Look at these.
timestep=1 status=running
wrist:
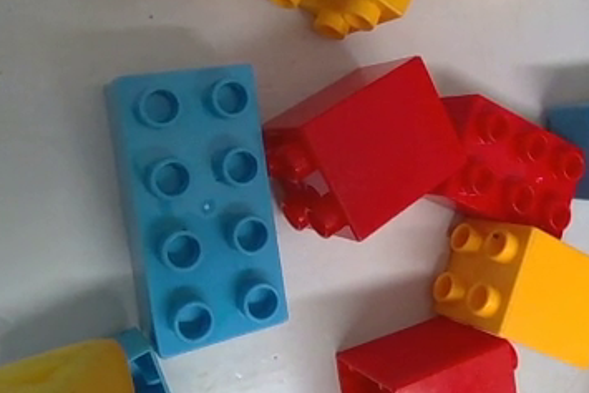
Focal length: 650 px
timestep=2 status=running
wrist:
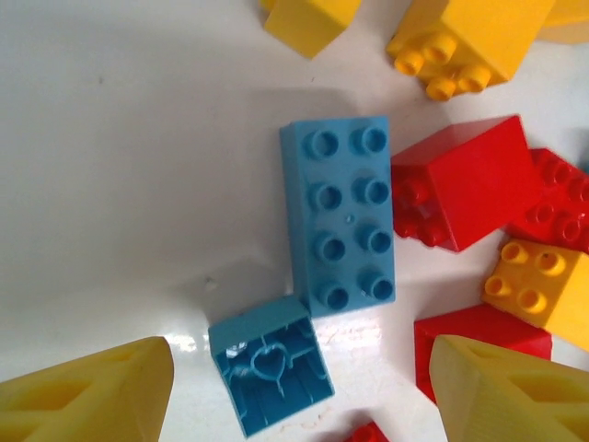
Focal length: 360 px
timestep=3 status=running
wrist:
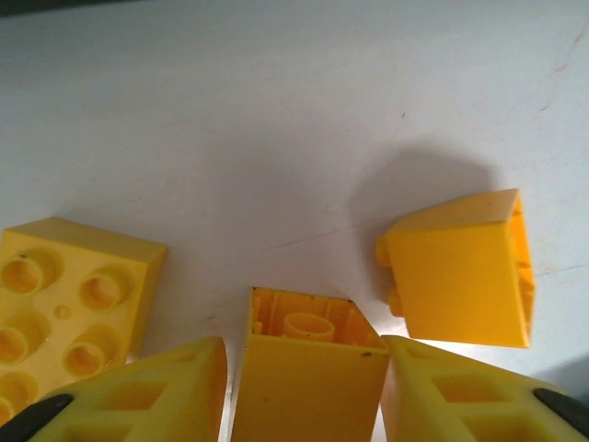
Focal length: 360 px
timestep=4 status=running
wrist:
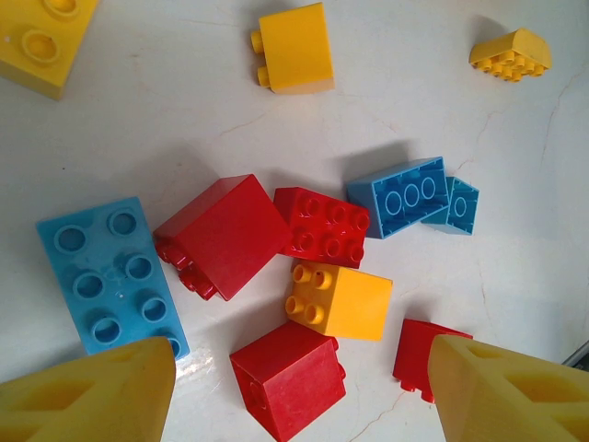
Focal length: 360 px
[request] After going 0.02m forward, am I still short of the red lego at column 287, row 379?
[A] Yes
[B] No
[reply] A
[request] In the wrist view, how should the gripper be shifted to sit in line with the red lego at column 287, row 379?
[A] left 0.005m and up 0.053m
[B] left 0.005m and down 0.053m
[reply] B
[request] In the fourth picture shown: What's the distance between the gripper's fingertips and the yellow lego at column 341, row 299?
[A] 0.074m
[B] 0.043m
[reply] A
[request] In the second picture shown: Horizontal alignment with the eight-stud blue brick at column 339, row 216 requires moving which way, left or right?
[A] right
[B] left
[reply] A
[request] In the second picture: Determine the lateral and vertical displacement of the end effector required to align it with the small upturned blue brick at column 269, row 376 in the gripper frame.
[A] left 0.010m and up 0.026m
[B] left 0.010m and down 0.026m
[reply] B
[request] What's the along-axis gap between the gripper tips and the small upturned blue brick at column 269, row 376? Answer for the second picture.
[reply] 0.016m
